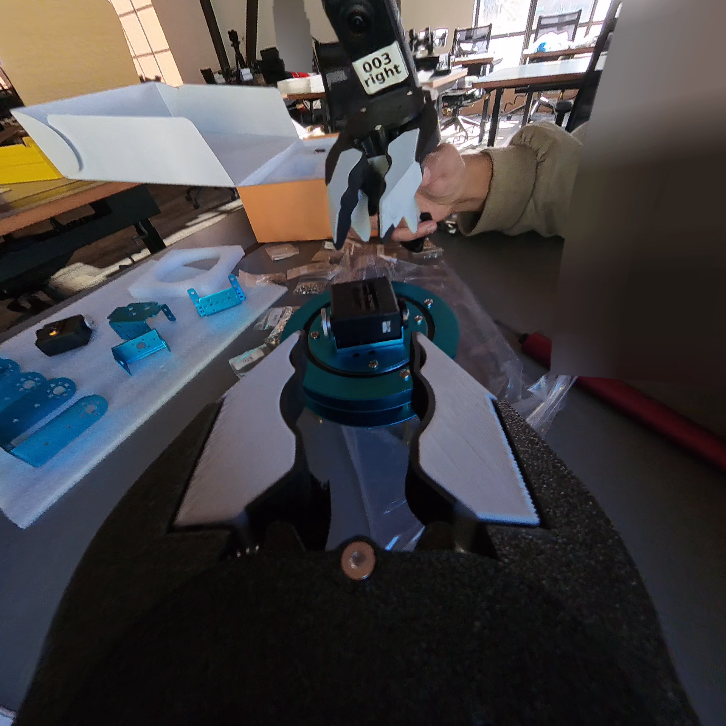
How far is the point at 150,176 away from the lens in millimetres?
462

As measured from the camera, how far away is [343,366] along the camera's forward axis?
0.170 meters

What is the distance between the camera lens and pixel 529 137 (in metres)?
0.349

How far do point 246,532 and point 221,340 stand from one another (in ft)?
0.993

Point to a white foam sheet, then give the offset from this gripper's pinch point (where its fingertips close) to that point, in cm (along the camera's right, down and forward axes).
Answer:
(118, 396), offset (-23.1, 4.6, 13.4)

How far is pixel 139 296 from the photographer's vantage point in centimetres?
40.9

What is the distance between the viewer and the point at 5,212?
0.801m

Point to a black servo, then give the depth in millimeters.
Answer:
(62, 334), 335 millimeters

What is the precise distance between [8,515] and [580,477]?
0.396 m

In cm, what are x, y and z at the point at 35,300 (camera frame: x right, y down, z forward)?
(-175.9, -33.4, 163.5)

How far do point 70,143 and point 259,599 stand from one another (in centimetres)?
67.8

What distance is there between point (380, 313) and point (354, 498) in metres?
0.123

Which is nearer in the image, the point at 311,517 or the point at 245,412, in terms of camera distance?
the point at 245,412

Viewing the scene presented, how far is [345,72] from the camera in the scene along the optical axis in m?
1.832

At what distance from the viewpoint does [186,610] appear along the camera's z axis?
0.046 m

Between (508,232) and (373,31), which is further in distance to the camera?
(508,232)

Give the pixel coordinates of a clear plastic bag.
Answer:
[487,353]

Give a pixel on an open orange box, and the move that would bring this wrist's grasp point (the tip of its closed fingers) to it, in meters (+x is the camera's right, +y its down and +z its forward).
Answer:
[290,204], offset (-0.107, -0.222, 0.302)

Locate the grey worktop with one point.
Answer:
(643,488)

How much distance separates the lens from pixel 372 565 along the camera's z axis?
0.052m

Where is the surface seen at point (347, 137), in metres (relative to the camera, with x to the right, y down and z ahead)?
(-0.014, -0.203, 0.274)

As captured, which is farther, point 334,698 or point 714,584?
point 714,584

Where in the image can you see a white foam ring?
(188,267)
